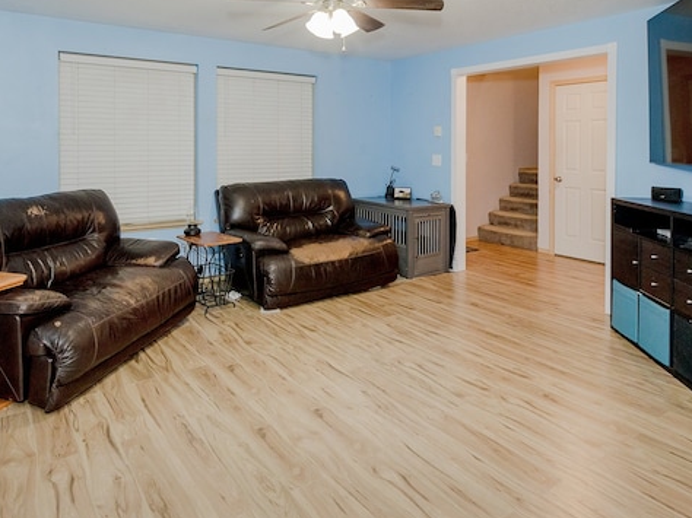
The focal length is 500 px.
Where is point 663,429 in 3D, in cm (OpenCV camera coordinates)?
(152, 81, 265)

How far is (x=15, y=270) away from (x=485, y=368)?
302cm

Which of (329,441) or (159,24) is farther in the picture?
(159,24)

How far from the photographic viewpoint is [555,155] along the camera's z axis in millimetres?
6666

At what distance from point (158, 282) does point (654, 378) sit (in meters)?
3.15

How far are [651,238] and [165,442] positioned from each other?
321 centimetres

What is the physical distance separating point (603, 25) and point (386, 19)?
5.86 feet

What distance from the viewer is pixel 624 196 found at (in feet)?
14.1

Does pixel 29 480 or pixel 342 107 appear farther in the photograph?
pixel 342 107

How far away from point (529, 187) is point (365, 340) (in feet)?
16.3

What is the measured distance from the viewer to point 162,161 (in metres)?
4.68

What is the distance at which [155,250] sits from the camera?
12.5 ft

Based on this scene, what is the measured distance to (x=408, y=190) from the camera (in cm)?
594

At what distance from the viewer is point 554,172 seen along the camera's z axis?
6.68 metres

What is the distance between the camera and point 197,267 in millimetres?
4873

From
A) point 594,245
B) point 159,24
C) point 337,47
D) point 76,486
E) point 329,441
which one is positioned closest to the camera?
point 76,486

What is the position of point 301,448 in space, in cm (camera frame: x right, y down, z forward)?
(-21, 86, 237)

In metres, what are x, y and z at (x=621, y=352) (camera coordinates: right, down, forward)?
(1.83, 0.61, 3.62)

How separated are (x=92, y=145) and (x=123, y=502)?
131 inches

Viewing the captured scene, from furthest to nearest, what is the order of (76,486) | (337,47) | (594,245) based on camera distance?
(594,245) > (337,47) > (76,486)

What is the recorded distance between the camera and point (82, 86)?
4.12m

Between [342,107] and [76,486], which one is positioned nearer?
[76,486]

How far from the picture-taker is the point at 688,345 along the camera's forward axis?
3.07 metres
